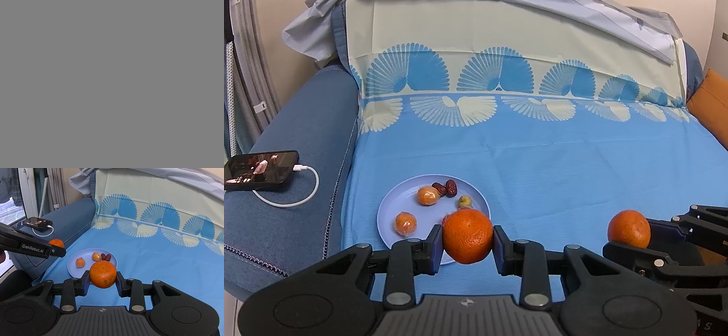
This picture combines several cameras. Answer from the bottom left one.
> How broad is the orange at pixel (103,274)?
around 3.0 cm
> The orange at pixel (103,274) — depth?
around 12.7 cm
